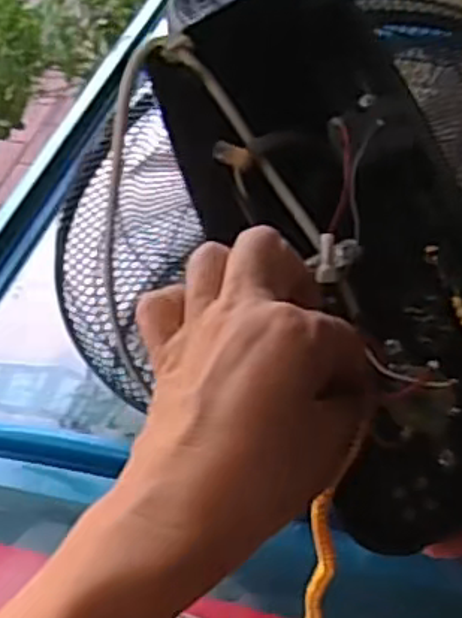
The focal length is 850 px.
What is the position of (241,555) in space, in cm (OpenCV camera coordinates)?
(0.3, 7.8, 26.2)

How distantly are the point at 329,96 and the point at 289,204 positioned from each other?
5.6cm

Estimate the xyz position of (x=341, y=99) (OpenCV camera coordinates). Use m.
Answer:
(0.051, -0.095, 0.400)

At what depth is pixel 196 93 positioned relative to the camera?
0.390m

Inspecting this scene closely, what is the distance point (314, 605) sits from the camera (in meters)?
0.362

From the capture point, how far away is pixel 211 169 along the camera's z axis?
0.383 metres

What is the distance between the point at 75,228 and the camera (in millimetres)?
739

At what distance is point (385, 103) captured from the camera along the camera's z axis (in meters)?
0.372

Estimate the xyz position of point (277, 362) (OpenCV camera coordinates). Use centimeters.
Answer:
(1.5, 1.8, 27.7)

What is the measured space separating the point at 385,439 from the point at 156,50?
203 mm

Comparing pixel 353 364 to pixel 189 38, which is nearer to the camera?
pixel 353 364

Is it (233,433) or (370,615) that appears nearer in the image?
(233,433)

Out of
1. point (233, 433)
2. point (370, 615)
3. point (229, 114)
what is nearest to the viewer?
point (233, 433)

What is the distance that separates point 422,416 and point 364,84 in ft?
0.516

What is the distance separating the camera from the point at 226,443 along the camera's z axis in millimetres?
264

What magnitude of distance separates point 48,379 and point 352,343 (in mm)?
428

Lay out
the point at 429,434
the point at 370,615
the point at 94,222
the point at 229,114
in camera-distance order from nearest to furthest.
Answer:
the point at 429,434 → the point at 229,114 → the point at 94,222 → the point at 370,615

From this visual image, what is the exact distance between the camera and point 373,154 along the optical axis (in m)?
0.361

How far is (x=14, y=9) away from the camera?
183.2 cm

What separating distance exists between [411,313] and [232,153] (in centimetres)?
10.7

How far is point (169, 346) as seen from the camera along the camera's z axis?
1.049 ft

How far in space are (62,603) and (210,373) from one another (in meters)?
0.088
